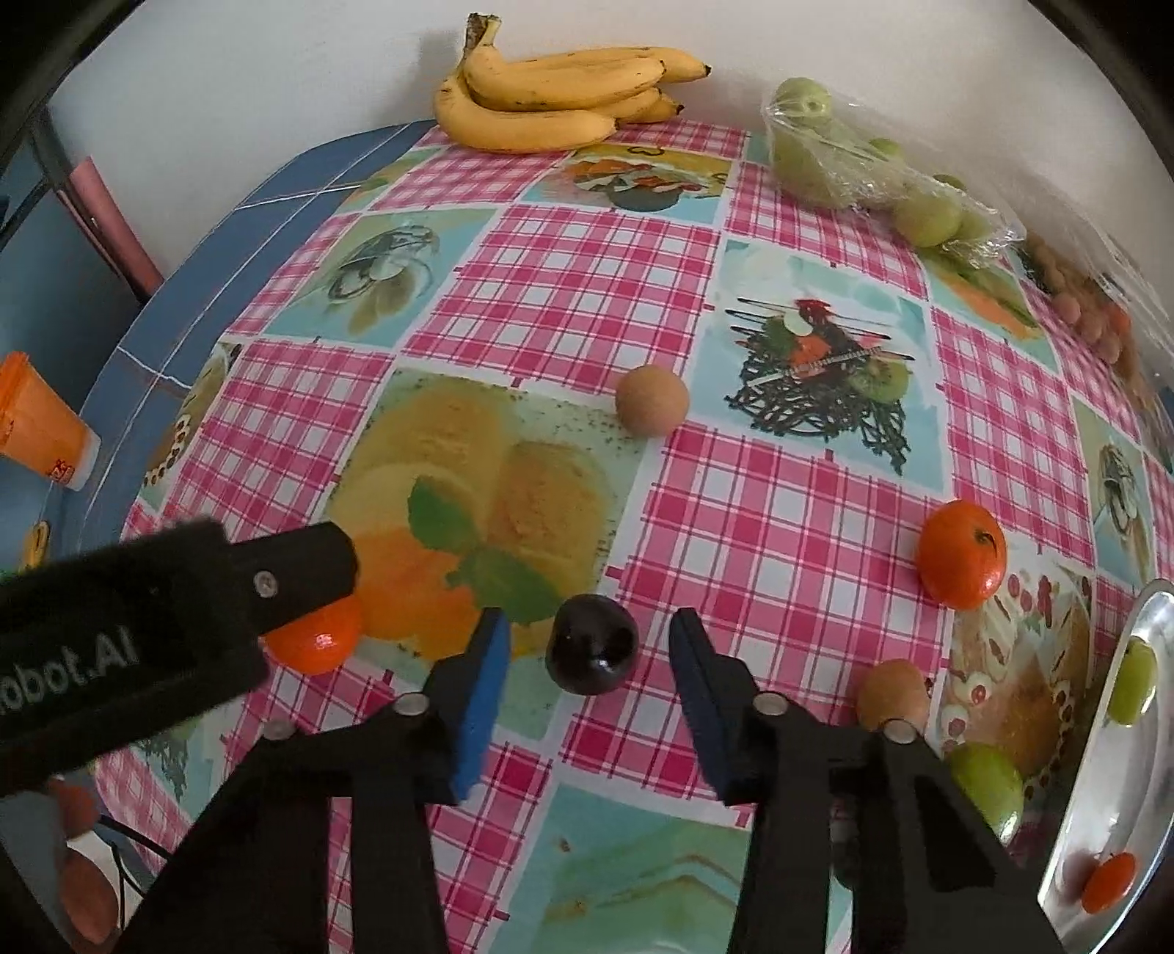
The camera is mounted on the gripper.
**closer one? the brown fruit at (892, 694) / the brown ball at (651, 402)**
The brown fruit

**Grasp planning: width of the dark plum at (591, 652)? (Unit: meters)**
0.024 meters

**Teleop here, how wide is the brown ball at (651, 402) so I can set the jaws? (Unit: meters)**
0.026 meters

